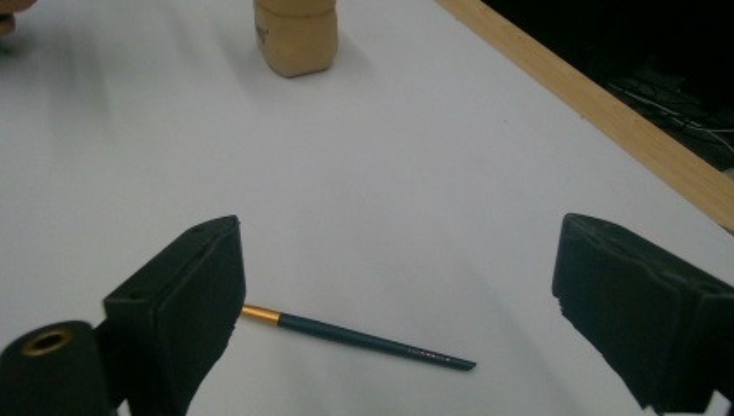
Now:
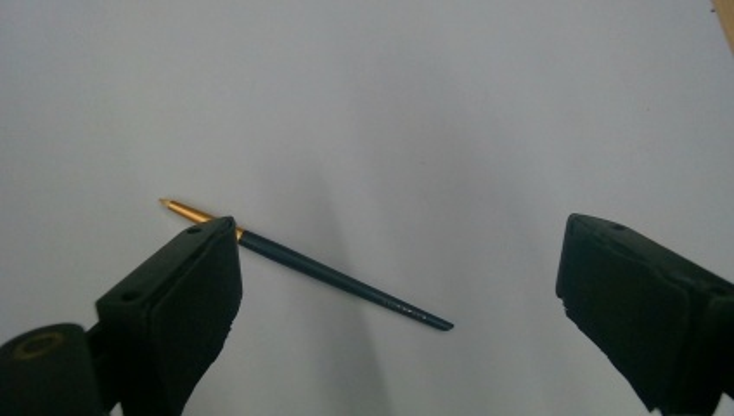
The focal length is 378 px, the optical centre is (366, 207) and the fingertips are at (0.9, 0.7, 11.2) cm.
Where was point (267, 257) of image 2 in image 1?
[303, 332]
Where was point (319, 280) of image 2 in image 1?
[348, 345]
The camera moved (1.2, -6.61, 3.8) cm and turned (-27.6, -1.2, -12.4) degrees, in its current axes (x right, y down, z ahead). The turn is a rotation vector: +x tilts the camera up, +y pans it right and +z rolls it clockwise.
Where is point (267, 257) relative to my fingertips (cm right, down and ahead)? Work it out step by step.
Same point in image 1: (303, 332)
Lens distortion: small
With the camera's turn undone = (303, 332) rotated by (27.6, 1.2, 12.4) degrees = (308, 131)
Parallax in y = 131 - 257 = -126 px
Pixels from centre = 131 - 207 = -76 px
Depth = (focal length * move down - pixels from centre * move ahead) / parallax = (378 * (-6.61) - (-76) * 3.8) / (-126) = (-2498.58 - (-288.8)) / (-126) = -2209.78 / (-126) = 17.5 cm
Right of the camera = (x - centre x) * depth / focal length = (267 - 366) * 17.5 / 378 = -4.6 cm
Down from the camera = (y - centre y) * depth / focal length = (257 - 207) * 17.5 / 378 = 2.3 cm
From the fingertips = (right, down, depth) - fingertips = (-4.6, 2.3, 17.5) - (0.9, 0.7, 11.2) = (-5.5, 1.6, 6.3) cm
Between the fingers? no
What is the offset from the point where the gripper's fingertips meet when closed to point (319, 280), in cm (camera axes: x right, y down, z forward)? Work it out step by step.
Same point in image 1: (348, 345)
Lens distortion: small
With the camera's turn undone = (348, 345) rotated by (27.6, 1.2, 12.4) degrees = (348, 152)
Parallax in y = 152 - 280 = -128 px
Pixels from centre = 152 - 207 = -55 px
Depth = (focal length * move down - pixels from centre * move ahead) / parallax = (378 * (-6.61) - (-55) * 3.8) / (-128) = (-2498.58 - (-209)) / (-128) = -2289.58 / (-128) = 17.9 cm
Right of the camera = (x - centre x) * depth / focal length = (319 - 366) * 17.9 / 378 = -2.2 cm
Down from the camera = (y - centre y) * depth / focal length = (280 - 207) * 17.9 / 378 = 3.5 cm
From the fingertips = (right, down, depth) - fingertips = (-2.2, 3.5, 17.9) - (0.9, 0.7, 11.2) = (-3.1, 2.8, 6.7) cm
Between the fingers? no
